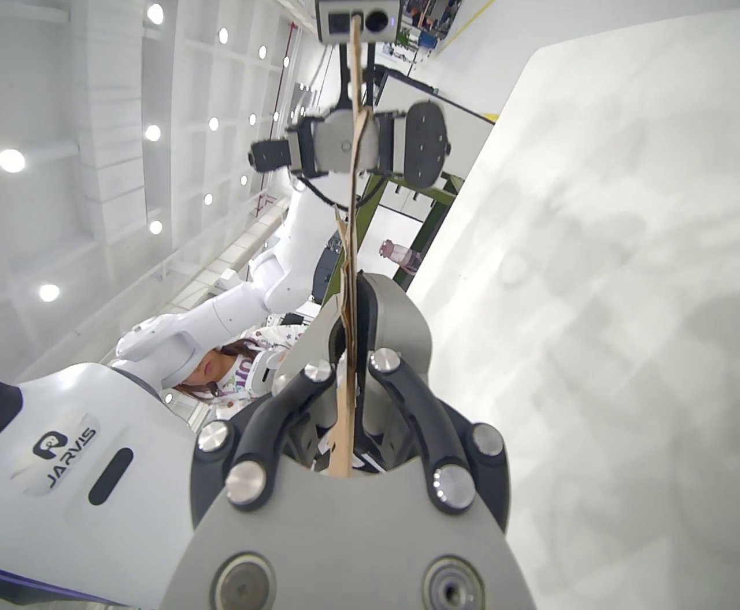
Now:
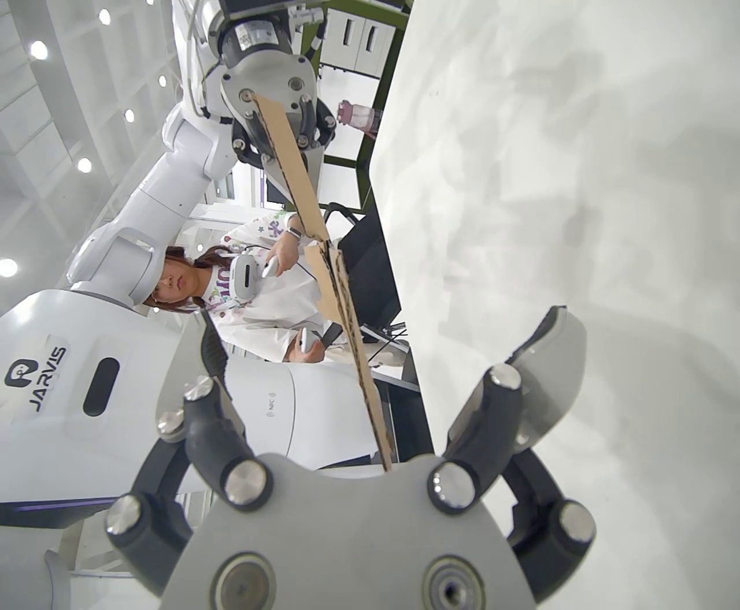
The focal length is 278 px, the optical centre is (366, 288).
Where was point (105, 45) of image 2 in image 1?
[207, 143]
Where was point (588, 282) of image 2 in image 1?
[576, 509]
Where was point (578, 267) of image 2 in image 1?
[570, 492]
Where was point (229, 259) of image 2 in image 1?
[255, 351]
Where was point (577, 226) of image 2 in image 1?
[570, 452]
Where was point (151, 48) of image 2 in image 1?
[243, 155]
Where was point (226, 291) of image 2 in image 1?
[243, 382]
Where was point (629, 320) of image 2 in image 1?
[605, 559]
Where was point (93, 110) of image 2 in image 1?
[181, 188]
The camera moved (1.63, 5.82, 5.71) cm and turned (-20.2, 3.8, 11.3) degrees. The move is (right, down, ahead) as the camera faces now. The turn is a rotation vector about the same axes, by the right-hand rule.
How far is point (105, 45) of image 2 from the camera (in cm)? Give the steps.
In image 1: (207, 143)
Lens distortion: too large to triangulate
Estimated depth ≈ 351.0 cm
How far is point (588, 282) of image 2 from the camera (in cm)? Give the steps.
In image 1: (576, 509)
Lens distortion: too large to triangulate
Estimated depth ≈ 16.7 cm
